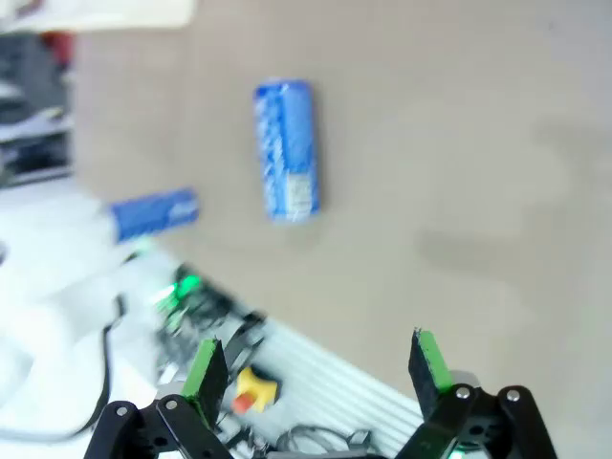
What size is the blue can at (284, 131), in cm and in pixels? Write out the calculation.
True size ~ 13.1 cm
Edges: (281, 80), (291, 221)
Size in the image = sqrt((291 - 281)**2 + (221 - 80)**2) = 141 px
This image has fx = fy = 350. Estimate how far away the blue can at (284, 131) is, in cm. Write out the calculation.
Distance from the camera = focal length * true size / size in the image = 350 * 13.1 / 141 = 32.5 cm
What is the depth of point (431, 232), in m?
0.308
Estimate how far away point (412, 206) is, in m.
0.311
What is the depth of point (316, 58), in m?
0.316
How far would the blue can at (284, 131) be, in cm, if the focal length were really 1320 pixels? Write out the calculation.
Distance from the camera = focal length * true size / size in the image = 1320 * 13.1 / 141 = 122.6 cm
